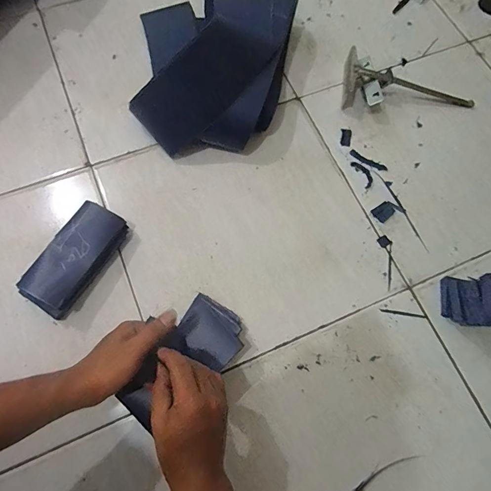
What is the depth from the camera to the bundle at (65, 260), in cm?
52.5
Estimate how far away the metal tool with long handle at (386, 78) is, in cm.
64.5
